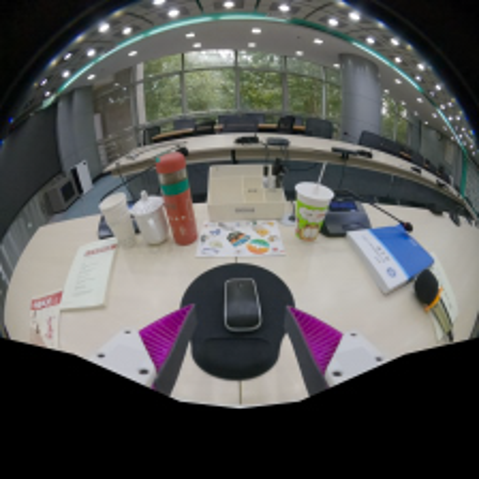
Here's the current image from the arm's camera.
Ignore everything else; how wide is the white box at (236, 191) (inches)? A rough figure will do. 9 inches
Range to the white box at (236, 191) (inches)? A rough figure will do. 21 inches
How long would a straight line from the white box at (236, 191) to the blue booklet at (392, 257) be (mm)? 486 millimetres
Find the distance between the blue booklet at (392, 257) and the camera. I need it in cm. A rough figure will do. 36 centimetres
